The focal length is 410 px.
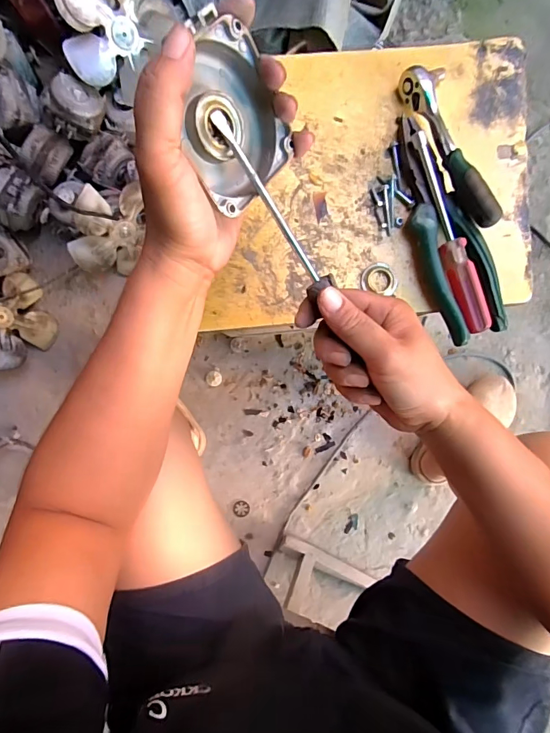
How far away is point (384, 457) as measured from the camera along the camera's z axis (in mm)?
820

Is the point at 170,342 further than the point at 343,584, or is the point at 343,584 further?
the point at 343,584

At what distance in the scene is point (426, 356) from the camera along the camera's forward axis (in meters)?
0.272

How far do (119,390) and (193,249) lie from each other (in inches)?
4.03

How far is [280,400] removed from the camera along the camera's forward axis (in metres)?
0.812

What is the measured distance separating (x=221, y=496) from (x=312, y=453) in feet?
0.649

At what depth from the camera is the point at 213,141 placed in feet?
0.845

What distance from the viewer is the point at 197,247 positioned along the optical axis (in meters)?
0.252

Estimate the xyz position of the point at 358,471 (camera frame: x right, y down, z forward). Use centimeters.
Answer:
(16.5, 21.0, 80.7)

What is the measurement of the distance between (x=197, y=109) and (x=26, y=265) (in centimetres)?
67.6

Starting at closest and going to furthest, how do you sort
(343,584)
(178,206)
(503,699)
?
1. (178,206)
2. (503,699)
3. (343,584)

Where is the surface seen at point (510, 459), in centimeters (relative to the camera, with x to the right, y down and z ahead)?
(16.0, 6.3, 27.7)

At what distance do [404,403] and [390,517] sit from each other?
61.9 centimetres

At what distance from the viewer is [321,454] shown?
810 mm

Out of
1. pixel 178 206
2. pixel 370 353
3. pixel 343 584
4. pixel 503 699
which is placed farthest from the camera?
pixel 343 584

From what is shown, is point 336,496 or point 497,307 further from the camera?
point 336,496

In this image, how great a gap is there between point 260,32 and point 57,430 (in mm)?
685

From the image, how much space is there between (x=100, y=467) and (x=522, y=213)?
0.419m

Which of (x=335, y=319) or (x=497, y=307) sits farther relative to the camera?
(x=497, y=307)

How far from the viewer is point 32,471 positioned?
0.280 m

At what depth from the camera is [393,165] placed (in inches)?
15.03

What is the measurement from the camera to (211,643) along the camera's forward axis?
362 mm

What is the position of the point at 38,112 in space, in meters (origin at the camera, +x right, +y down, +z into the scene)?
(-0.397, -0.426, 0.723)
